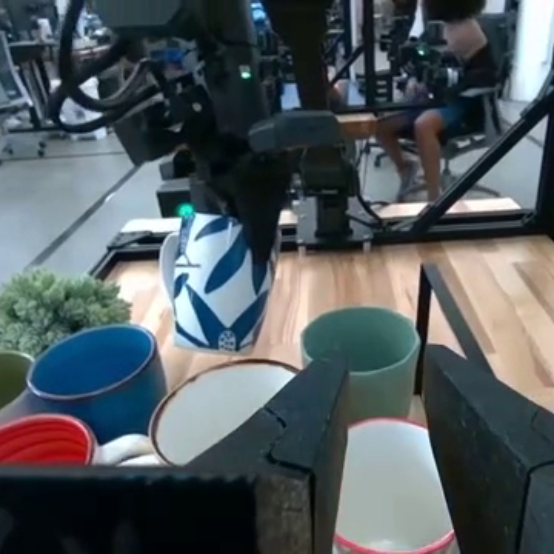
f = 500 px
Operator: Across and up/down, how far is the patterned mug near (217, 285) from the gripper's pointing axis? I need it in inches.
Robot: left: 4.3 / down: 3.1
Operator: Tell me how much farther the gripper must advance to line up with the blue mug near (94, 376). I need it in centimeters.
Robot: 23.7
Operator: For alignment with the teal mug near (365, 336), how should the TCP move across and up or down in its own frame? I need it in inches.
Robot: right: 0.2 / down: 5.0
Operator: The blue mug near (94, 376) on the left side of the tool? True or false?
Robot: True.
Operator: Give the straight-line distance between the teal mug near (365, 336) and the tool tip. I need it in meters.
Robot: 0.302
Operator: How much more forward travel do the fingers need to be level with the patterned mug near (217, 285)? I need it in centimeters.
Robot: 26.2
